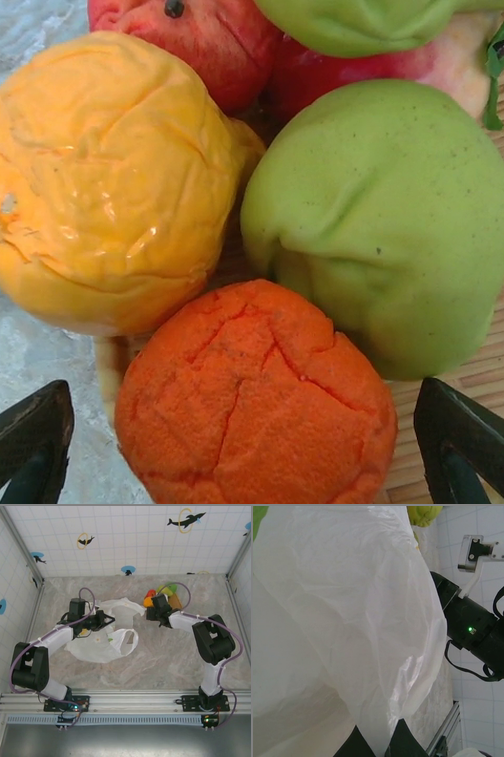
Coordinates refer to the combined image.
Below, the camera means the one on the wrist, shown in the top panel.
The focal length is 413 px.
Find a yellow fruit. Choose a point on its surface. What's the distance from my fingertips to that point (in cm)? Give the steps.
Where the fingertips would meet: at (244, 402), depth ≈ 9.5 cm
Yellow fruit: at (97, 178), depth ≈ 7.4 cm
Forward = object depth - fingertip depth = 7.4 - 9.5 = -2.1 cm
Right of the fingertips ≈ -2.7 cm
Down from the fingertips ≈ -4.8 cm
Total distance = sqrt(forward^2 + right^2 + down^2) = sqrt((-2.1)^2 + (-2.7)^2 + (-4.8)^2) = 5.9 cm
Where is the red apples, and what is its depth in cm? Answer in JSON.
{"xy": [202, 36], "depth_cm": 10.4}
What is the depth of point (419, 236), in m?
0.077
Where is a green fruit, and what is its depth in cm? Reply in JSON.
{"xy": [390, 232], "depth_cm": 7.8}
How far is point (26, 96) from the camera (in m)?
0.081
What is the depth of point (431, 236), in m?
0.077
